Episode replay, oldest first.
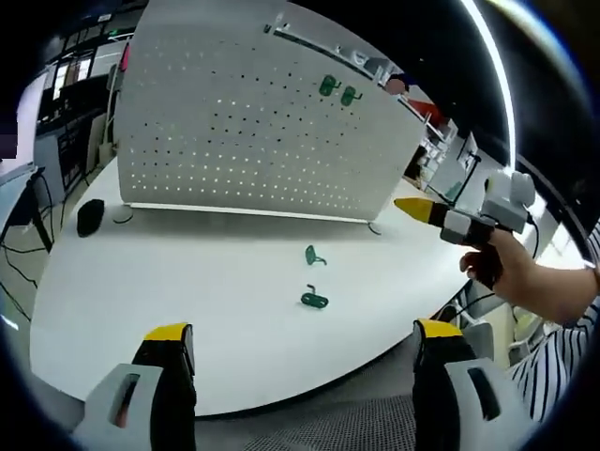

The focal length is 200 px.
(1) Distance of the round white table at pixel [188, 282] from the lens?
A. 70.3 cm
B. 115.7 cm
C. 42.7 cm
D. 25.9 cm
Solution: D
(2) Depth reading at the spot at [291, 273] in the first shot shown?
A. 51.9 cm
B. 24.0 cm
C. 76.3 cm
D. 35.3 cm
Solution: D
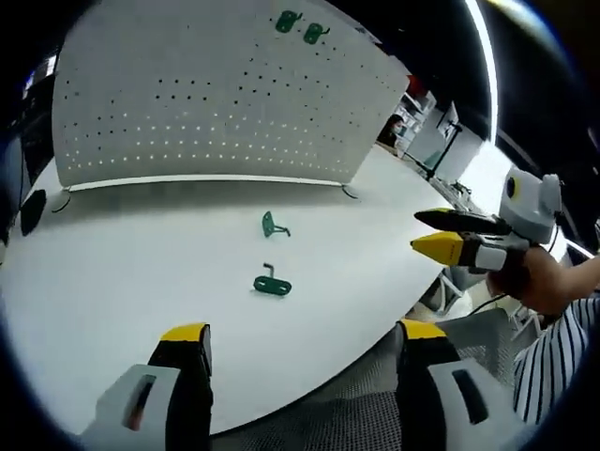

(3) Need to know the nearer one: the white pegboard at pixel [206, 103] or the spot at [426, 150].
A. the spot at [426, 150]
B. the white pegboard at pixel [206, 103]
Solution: B
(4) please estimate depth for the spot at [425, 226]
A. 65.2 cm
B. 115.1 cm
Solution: A
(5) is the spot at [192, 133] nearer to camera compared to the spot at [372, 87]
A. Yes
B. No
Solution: A
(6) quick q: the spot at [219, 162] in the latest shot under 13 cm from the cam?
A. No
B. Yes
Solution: A
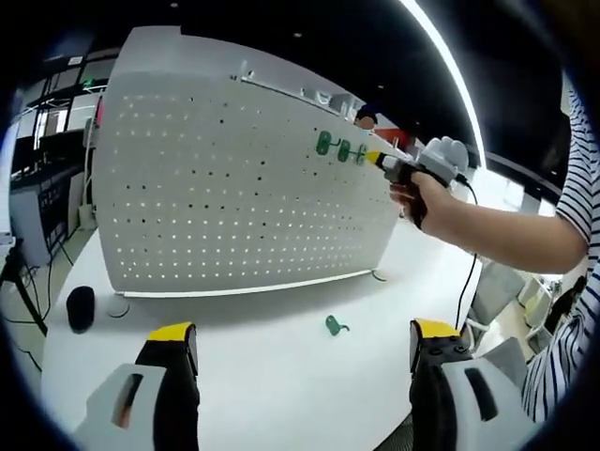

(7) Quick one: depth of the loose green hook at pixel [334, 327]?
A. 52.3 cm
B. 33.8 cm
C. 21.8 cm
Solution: B
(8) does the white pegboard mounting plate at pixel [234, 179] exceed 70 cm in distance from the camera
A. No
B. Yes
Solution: A
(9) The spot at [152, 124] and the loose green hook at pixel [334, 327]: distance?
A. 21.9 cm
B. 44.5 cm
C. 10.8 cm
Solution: B
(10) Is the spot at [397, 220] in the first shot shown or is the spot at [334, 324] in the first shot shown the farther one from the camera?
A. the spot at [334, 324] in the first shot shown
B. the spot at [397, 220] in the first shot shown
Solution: B
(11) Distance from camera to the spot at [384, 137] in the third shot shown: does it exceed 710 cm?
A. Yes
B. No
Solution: B
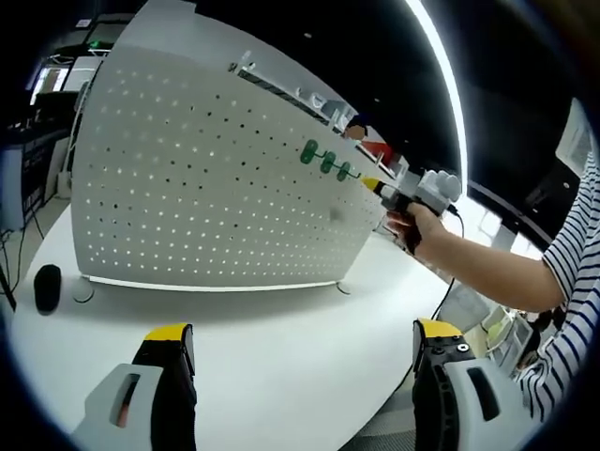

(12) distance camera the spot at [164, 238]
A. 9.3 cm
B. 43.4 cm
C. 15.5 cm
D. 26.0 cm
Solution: D
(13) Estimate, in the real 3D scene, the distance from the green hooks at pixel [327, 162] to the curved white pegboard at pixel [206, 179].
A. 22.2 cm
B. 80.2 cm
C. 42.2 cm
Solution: A
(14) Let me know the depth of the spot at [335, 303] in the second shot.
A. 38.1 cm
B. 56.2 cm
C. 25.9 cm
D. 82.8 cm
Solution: C
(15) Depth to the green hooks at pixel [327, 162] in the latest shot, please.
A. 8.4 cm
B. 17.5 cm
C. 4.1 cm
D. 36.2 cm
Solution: D
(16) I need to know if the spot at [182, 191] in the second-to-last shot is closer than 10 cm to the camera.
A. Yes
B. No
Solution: B
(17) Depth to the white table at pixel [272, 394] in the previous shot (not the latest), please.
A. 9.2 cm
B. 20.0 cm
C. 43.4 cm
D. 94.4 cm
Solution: B
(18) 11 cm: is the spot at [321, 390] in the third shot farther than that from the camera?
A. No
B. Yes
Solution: B
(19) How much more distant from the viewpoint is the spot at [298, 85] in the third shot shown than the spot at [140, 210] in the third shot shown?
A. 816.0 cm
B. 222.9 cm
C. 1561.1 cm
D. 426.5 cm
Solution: B
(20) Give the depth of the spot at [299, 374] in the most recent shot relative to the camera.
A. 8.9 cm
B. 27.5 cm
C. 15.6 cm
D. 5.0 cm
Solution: B
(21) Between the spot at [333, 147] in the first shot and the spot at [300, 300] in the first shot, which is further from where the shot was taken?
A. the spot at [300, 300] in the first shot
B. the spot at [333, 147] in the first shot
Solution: B
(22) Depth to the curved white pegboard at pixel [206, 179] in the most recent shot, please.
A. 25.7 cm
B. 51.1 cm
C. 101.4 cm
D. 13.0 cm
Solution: A
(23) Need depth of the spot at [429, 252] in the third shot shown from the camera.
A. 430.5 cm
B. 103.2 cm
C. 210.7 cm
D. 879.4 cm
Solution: B
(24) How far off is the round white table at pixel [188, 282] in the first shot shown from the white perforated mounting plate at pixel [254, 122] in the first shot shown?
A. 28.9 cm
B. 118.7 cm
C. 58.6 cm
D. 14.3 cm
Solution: A
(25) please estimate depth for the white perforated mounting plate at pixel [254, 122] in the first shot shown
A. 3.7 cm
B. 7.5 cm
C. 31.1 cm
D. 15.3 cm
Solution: C
